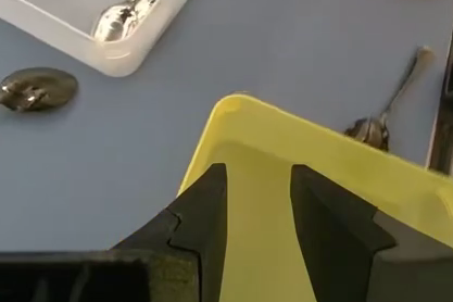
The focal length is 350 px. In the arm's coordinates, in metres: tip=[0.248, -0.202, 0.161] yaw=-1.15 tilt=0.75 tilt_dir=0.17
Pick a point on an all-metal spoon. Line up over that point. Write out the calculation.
All-metal spoon: pixel (38, 88)
Spot straight below the gripper: (193, 223)
Offset right in the image ≈ -0.126 m
Offset up in the image ≈ 0.099 m
Image right, in the arm's axes = (cos(yaw), sin(yaw)) = (cos(-1.15), sin(-1.15)) = (0.408, -0.913)
Image up, in the arm's axes = (-sin(yaw), cos(yaw)) = (0.913, 0.408)
Move = offset right × image right + offset up × image up = -0.126 × (0.408, -0.913) + 0.099 × (0.913, 0.408) = (0.039, 0.155) m
Target = tip + move = (0.248, -0.202) + (0.039, 0.155) = (0.287, -0.047) m
Distance to move = √(0.039² + 0.155²) = 0.160 m
Lined up to begin with (within 0.02 m)? 0.160 ≥ 0.02, so no
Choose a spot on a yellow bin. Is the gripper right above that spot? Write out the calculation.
Yellow bin: pixel (259, 139)
Spot straight below the gripper: (193, 223)
Offset right in the image ≈ 0.047 m
Offset up in the image ≈ 0.062 m
Image right, in the arm's axes = (cos(yaw), sin(yaw)) = (cos(-1.15), sin(-1.15)) = (0.408, -0.913)
Image up, in the arm's axes = (-sin(yaw), cos(yaw)) = (0.913, 0.408)
Move = offset right × image right + offset up × image up = 0.047 × (0.408, -0.913) + 0.062 × (0.913, 0.408) = (0.076, -0.018) m
Target = tip + move = (0.248, -0.202) + (0.076, -0.018) = (0.324, -0.220) m
Distance to move = √(0.076² + (-0.018)²) = 0.078 m
Lined up (within 0.02 m)? 0.078 ≥ 0.02, so no
